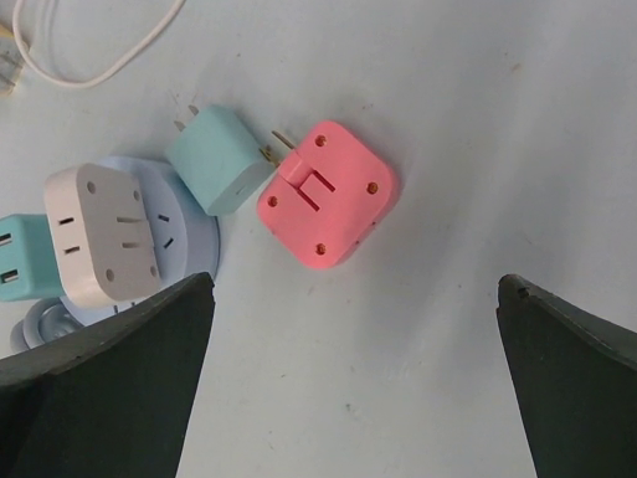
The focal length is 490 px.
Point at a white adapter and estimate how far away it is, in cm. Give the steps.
Location: (99, 229)
Endpoints: (86, 164), (116, 303)
Apparent size = sqrt((116 - 86)**2 + (303 - 164)**2) = 142 px
True size ~ 6.3 cm
Depth = focal length * true size / apparent size = 490 * 6.3 / 142 = 21.7 cm
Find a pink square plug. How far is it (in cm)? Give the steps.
Location: (332, 189)
Endpoints: (284, 245), (368, 148)
Apparent size = sqrt((368 - 284)**2 + (245 - 148)**2) = 128 px
True size ~ 6.4 cm
Depth = focal length * true size / apparent size = 490 * 6.4 / 128 = 24.5 cm
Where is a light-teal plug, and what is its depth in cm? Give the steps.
Location: (22, 263)
Endpoints: (13, 214), (30, 299)
Apparent size = sqrt((30 - 13)**2 + (299 - 214)**2) = 87 px
True size ~ 4.1 cm
Depth = focal length * true size / apparent size = 490 * 4.1 / 87 = 23.1 cm
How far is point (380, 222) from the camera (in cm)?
24.5
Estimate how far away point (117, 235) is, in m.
0.220
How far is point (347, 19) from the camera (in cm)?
25.0
